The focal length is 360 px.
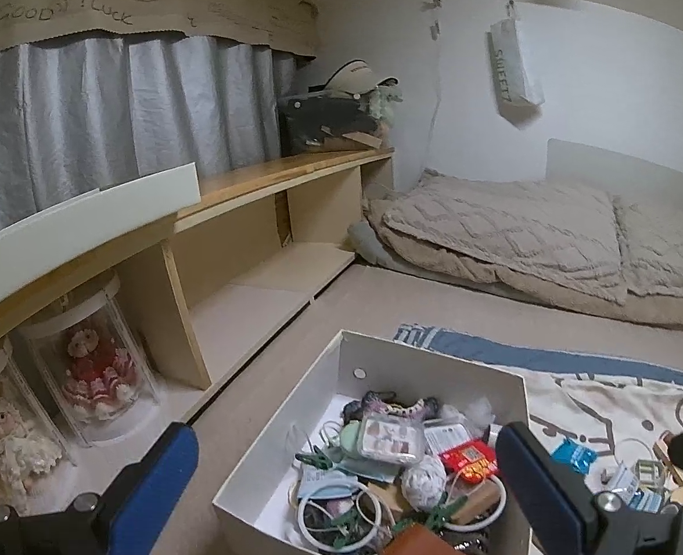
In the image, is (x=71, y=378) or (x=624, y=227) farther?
(x=624, y=227)

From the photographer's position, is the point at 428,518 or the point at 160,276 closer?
the point at 428,518

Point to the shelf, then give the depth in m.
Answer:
(254,183), 0.578 m

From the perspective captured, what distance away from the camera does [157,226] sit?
0.405 meters

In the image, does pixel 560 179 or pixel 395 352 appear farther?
pixel 560 179

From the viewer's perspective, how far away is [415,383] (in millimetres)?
479

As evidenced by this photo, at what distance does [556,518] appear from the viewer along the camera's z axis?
0.059 metres

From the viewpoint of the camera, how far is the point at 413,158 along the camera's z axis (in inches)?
49.19

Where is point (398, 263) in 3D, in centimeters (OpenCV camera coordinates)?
(15.2, -4.0, 96.4)

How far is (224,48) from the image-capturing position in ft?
2.713

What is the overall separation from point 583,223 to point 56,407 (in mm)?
1245

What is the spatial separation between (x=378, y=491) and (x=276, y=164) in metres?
0.752

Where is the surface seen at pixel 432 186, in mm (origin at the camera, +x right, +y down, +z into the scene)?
(289, -300, 1108)

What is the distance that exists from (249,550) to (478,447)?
0.927 ft

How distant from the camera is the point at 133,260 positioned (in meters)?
0.457

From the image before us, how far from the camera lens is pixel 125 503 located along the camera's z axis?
0.060 metres

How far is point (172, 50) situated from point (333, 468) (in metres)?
0.930

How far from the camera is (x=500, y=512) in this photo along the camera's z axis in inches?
10.65
